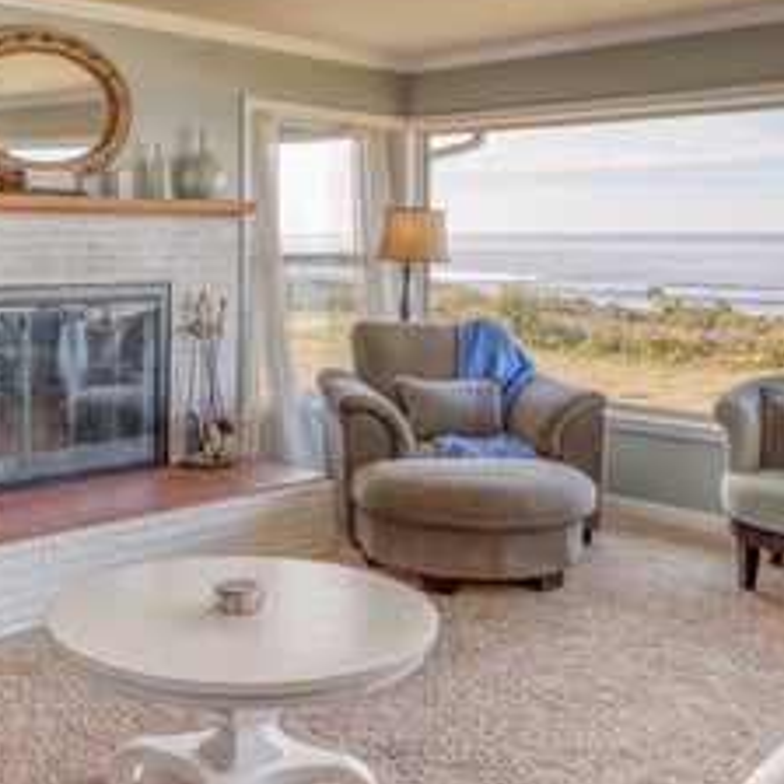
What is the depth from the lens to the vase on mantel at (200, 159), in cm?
488.3
